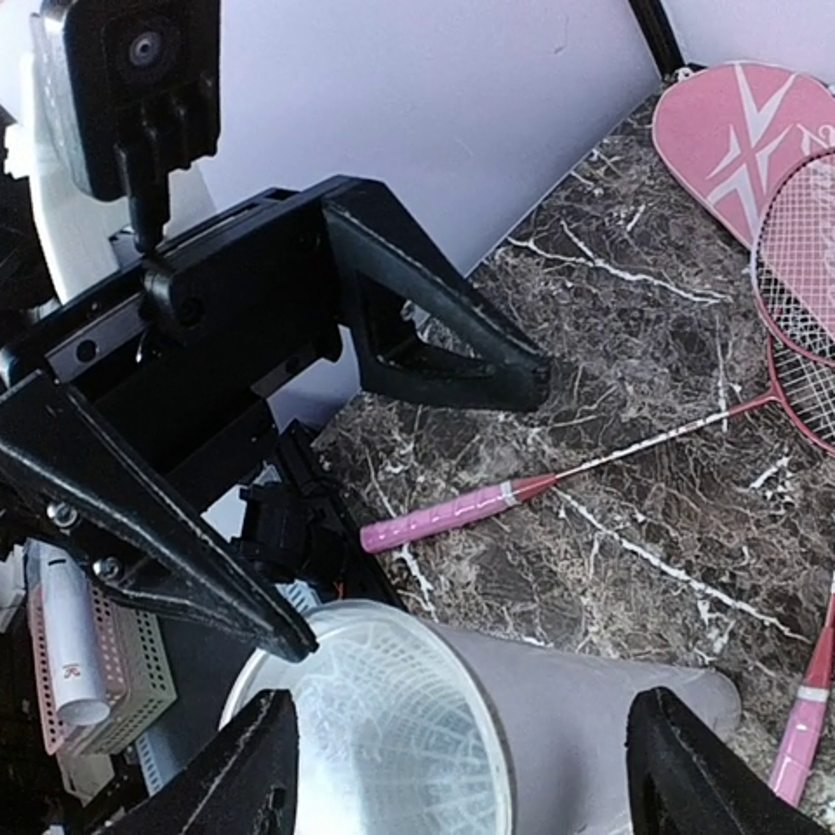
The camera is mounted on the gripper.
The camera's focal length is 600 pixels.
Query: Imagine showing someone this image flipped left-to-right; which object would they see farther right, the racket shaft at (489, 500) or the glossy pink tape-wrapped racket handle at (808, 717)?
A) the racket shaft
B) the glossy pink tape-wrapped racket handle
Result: A) the racket shaft
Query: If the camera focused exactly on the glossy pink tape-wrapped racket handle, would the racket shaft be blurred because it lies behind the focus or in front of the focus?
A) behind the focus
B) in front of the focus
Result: A) behind the focus
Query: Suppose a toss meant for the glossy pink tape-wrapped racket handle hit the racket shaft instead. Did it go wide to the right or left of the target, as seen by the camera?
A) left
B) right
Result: A) left
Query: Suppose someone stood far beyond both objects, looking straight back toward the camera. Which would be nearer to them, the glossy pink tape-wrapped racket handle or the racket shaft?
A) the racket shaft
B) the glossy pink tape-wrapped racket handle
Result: A) the racket shaft
